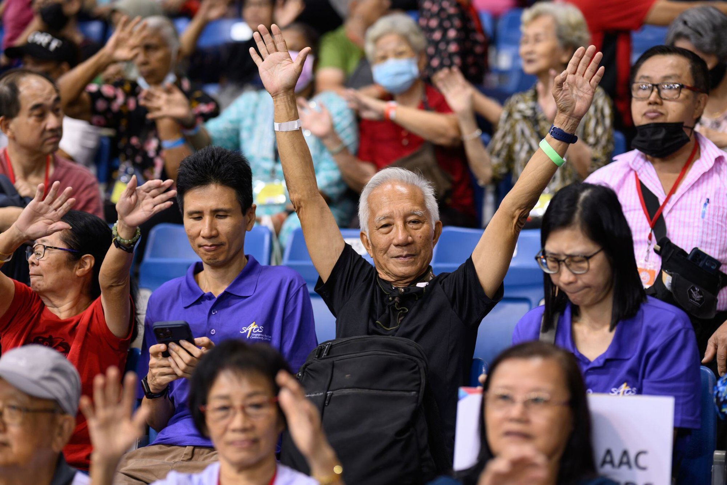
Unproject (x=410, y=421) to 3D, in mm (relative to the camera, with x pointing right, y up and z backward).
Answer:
(139, -532, -5160)

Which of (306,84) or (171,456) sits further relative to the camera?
(306,84)

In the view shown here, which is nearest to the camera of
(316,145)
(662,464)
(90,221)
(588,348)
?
(662,464)

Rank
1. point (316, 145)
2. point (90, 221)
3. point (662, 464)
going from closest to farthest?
point (662, 464)
point (90, 221)
point (316, 145)

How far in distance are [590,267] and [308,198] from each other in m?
1.45

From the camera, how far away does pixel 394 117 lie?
9937 mm

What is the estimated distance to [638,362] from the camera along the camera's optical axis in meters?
5.23

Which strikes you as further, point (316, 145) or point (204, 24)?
point (204, 24)

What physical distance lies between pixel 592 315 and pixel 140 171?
5.59m

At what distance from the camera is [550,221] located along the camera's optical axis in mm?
5348

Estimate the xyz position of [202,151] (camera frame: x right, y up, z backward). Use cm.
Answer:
(-59, 33, -637)

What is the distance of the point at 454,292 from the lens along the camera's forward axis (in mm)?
5887

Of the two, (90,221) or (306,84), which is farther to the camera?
(306,84)

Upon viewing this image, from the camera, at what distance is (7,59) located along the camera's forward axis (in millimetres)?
12250

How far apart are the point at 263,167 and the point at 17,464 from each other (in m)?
6.18

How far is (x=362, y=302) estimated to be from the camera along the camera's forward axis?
6117 mm

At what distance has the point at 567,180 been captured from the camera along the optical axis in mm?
9047

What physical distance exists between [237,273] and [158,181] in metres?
0.56

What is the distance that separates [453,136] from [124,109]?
88.4 inches

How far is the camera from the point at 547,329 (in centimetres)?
555

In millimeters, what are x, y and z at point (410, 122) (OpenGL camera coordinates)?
(268, 680, -9805)

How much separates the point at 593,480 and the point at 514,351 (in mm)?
384

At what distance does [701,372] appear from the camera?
5648 mm
